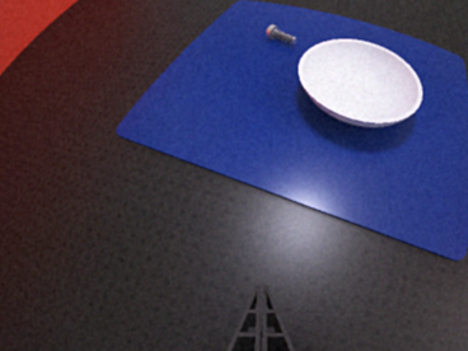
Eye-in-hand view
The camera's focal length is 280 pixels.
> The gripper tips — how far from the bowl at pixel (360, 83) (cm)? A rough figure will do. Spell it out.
twenty centimetres
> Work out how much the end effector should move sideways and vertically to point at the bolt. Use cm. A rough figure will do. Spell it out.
right: one centimetre, then up: twelve centimetres
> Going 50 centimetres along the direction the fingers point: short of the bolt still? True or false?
false
